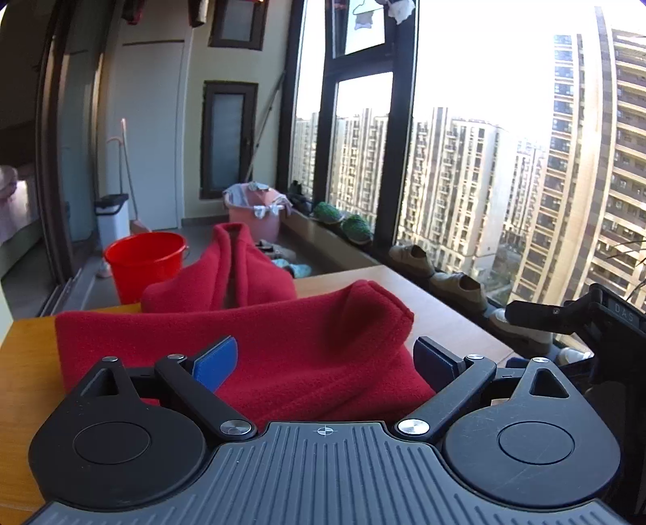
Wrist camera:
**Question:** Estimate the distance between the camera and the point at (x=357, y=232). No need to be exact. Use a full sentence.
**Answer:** The camera is separated from the point at (x=357, y=232) by 1.5 m.

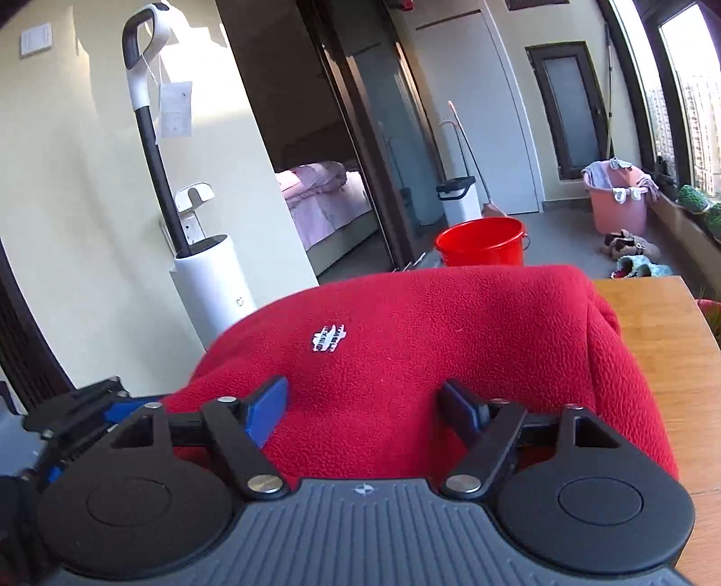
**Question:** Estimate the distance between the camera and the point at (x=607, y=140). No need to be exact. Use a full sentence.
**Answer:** The camera is separated from the point at (x=607, y=140) by 1.6 m.

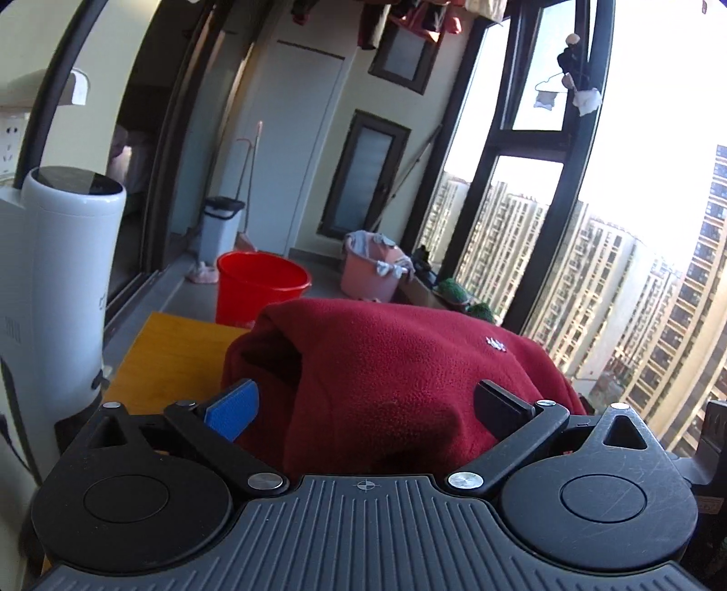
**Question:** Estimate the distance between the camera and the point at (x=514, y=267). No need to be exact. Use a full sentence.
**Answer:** The camera is separated from the point at (x=514, y=267) by 1.5 m.

